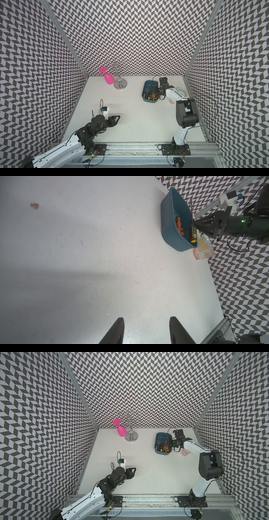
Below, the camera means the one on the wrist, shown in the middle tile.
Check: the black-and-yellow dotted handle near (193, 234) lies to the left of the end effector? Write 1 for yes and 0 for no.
0

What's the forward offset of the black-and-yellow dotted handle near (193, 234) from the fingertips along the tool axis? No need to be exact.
Roughly 33 centimeters.

